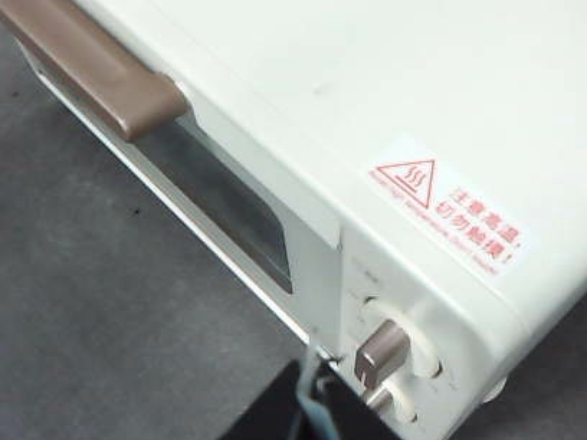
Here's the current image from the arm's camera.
Query: Nearer to camera: the surface at (439, 397), or the surface at (197, 410)?
Result: The surface at (439, 397) sits closer.
Query: Nearer to camera: the surface at (41, 210), or the surface at (184, 49)?
Result: The surface at (184, 49) sits closer.
Query: Nearer to camera: the surface at (284, 374), or the surface at (117, 72)?
Result: The surface at (284, 374) sits closer.
Query: Please determine how far apart the surface at (380, 255) and the surface at (184, 49) are. Use centimeters.
Result: Straight line: 10.4 centimeters.
